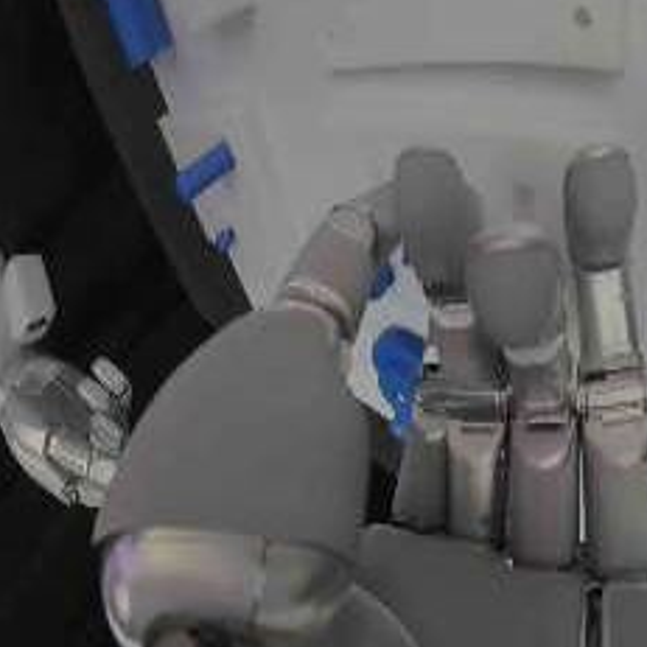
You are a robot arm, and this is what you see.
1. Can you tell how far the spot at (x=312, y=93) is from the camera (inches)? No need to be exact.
6 in.
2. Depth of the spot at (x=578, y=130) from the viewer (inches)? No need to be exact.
3 in.
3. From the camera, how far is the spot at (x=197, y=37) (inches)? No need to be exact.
8 in.
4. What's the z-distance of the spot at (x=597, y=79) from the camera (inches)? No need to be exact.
3 in.
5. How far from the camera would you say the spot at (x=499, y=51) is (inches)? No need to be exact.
3 in.
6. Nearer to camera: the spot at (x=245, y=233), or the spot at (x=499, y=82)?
The spot at (x=499, y=82).
